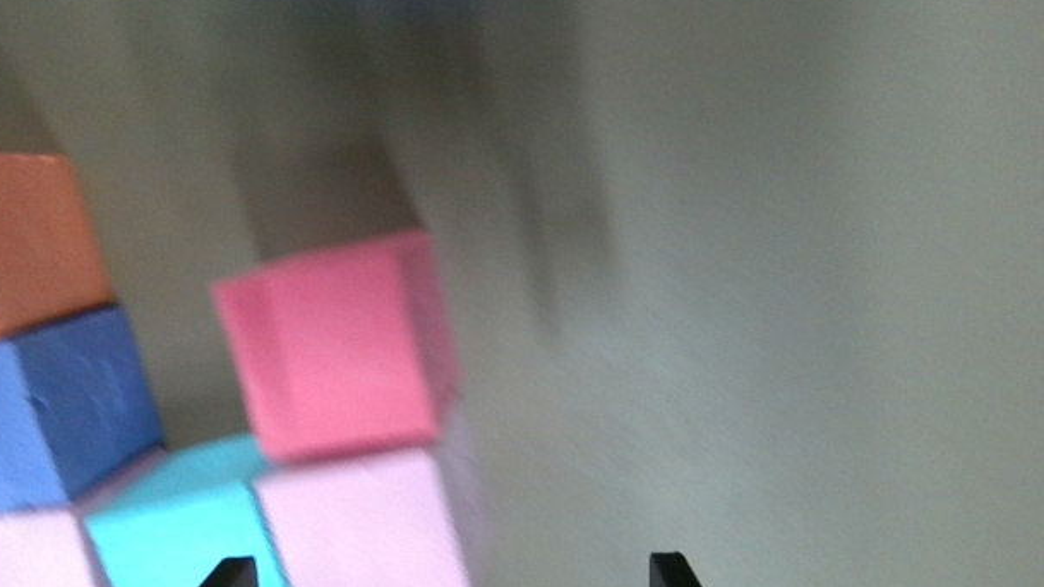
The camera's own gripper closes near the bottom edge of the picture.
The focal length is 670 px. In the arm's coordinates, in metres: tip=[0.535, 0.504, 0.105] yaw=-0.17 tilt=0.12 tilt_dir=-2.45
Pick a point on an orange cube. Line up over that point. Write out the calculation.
Orange cube: pixel (16, 241)
Going straight down, the gripper lands at: (491, 412)
Offset right in the image ≈ -0.159 m
Offset up in the image ≈ 0.074 m
Image right, in the arm's axes = (cos(yaw), sin(yaw)) = (cos(-0.17), sin(-0.17)) = (0.986, -0.169)
Image up, in the arm's axes = (-sin(yaw), cos(yaw)) = (0.169, 0.986)
Move = offset right × image right + offset up × image up = -0.159 × (0.986, -0.169) + 0.074 × (0.169, 0.986) = (-0.144, 0.100) m
Goal = tip + move = (0.535, 0.504) + (-0.144, 0.100) = (0.391, 0.604) m
Length of the move = √((-0.144)² + 0.100²) = 0.175 m
Already lined up (within 0.02 m)? 0.175 ≥ 0.02, so no
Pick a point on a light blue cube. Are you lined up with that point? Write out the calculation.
Light blue cube: pixel (187, 534)
Going straight down, the gripper lands at: (491, 412)
Offset right in the image ≈ -0.099 m
Offset up in the image ≈ -0.024 m
Image right, in the arm's axes = (cos(yaw), sin(yaw)) = (cos(-0.17), sin(-0.17)) = (0.986, -0.169)
Image up, in the arm's axes = (-sin(yaw), cos(yaw)) = (0.169, 0.986)
Move = offset right × image right + offset up × image up = -0.099 × (0.986, -0.169) + (-0.024) × (0.169, 0.986) = (-0.102, -0.007) m
Goal = tip + move = (0.535, 0.504) + (-0.102, -0.007) = (0.433, 0.497) m
Length of the move = √((-0.102)² + (-0.007)²) = 0.102 m
Lined up (within 0.02 m)? 0.102 ≥ 0.02, so no
